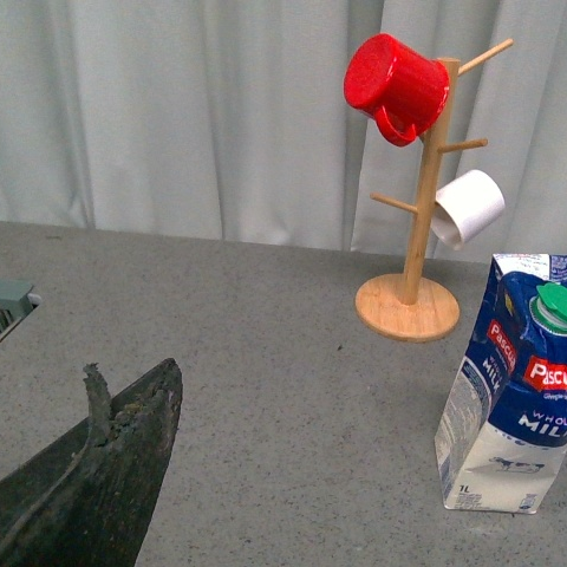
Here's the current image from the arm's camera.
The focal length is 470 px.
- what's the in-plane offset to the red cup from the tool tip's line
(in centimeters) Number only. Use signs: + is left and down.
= (-4.8, -1.6)
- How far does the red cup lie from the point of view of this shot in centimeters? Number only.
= 40.0
